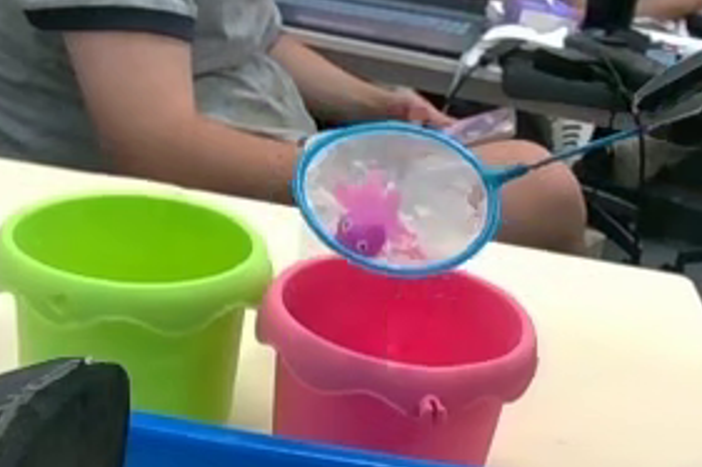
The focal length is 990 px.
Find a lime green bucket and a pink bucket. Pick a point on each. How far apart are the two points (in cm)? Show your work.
Lime green bucket: pixel (108, 290), depth ≈ 39.6 cm
Pink bucket: pixel (380, 370), depth ≈ 37.9 cm
Offset across the image ≈ 11.4 cm
Depth offset = 39.6 - 37.9 = 1.7 cm
Straight-line distance = √(offset across the image² + depth offset²) = √(11.4² + 1.7²) = 11.5 cm
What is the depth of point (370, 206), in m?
0.435
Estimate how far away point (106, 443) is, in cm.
9.4
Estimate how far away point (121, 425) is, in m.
0.100
